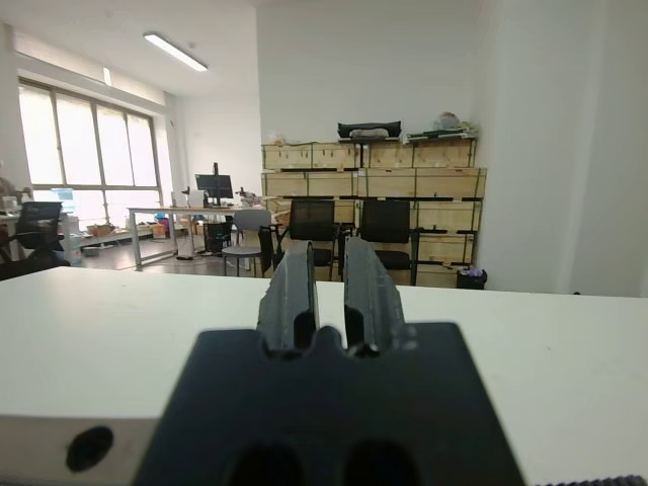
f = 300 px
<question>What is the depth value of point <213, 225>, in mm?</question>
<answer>4016</answer>
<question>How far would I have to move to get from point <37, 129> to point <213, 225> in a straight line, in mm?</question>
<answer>2400</answer>
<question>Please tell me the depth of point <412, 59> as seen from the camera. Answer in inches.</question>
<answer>110.6</answer>
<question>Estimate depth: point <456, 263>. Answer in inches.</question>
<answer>120.3</answer>
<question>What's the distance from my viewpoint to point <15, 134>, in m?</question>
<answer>3.118</answer>
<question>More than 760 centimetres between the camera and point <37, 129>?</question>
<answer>No</answer>
